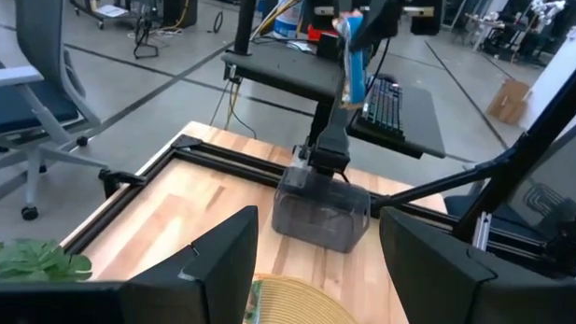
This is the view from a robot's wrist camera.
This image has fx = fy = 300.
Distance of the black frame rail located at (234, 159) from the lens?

0.776 m.

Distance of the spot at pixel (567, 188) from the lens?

1.370 m.

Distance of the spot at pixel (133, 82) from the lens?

2.727 m.

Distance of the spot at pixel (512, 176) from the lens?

0.587 m.

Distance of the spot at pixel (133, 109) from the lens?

2.386 m.

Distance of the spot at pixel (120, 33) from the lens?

3.582 m.

